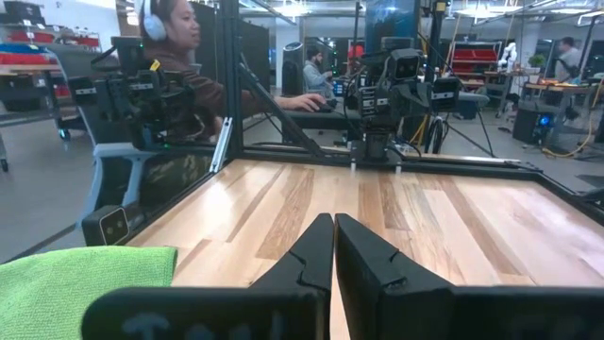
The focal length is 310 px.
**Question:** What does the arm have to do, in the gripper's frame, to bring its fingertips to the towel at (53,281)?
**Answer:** 213 mm left / 115 mm down / 103 mm forward

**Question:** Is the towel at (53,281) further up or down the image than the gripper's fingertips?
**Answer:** Down

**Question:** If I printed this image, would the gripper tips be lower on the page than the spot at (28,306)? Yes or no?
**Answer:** No

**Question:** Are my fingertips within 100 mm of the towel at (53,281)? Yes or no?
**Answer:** No

